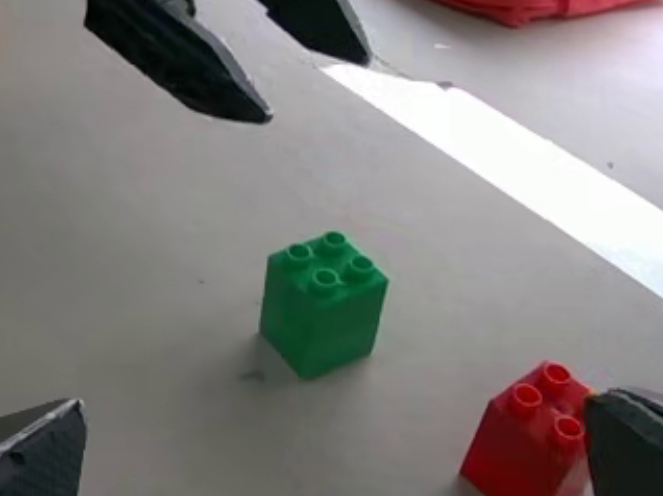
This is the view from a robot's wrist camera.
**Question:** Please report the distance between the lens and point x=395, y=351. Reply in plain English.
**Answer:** Looking through the camera, point x=395, y=351 is about 11.9 in away.

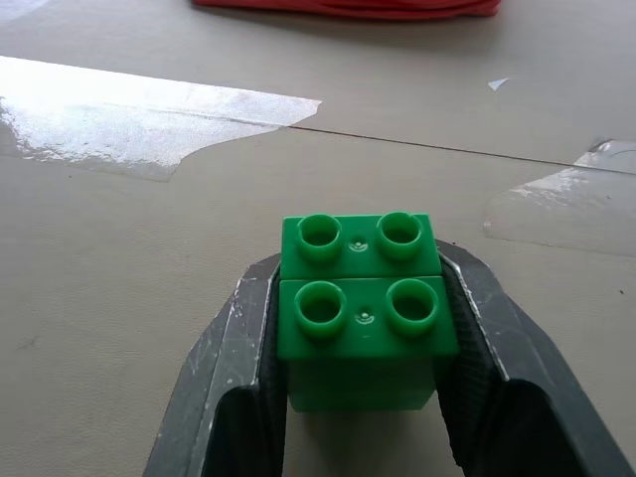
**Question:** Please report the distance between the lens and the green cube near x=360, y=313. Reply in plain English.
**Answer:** Looking through the camera, the green cube near x=360, y=313 is about 2.8 in away.

